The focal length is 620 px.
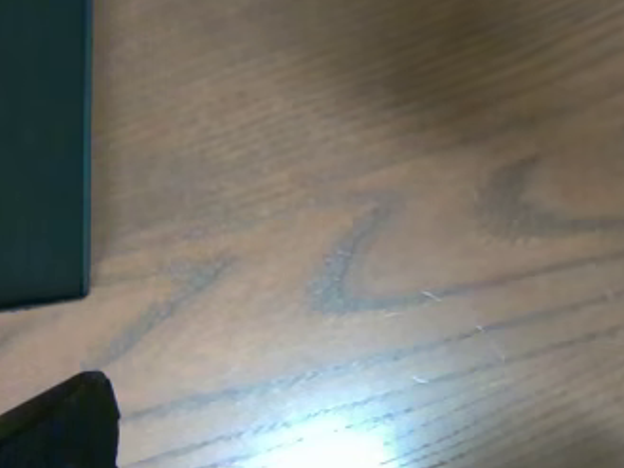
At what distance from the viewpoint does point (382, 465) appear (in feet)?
0.975

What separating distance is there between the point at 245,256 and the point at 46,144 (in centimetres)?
10.2

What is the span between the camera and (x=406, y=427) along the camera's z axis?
29.6cm

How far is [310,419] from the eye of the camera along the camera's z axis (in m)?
0.304

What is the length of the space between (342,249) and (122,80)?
5.61 inches

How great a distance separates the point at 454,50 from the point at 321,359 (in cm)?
16.6

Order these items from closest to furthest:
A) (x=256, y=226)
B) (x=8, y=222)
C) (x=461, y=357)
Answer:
(x=8, y=222), (x=461, y=357), (x=256, y=226)

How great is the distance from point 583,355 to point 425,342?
7.6 cm

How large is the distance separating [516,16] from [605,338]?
16.5 centimetres

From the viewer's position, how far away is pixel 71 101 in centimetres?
31.3

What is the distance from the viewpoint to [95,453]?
10.0cm

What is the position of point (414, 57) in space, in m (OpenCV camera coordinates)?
(0.052, -0.089, 0.301)

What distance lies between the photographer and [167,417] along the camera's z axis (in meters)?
0.317

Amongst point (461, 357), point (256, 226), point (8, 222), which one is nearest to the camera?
point (8, 222)

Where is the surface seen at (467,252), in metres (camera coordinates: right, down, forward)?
(0.076, 0.009, 0.293)

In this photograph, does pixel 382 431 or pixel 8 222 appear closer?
pixel 8 222

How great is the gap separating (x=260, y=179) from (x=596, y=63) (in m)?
0.178

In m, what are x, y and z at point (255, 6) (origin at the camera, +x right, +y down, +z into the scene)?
(-0.028, -0.117, 0.317)

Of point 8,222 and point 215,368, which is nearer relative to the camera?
point 8,222

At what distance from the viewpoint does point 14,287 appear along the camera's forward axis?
0.276 meters

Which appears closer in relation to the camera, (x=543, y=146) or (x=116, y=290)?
(x=543, y=146)

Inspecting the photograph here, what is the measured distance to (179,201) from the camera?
0.320 metres

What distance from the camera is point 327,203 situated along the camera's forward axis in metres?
0.307
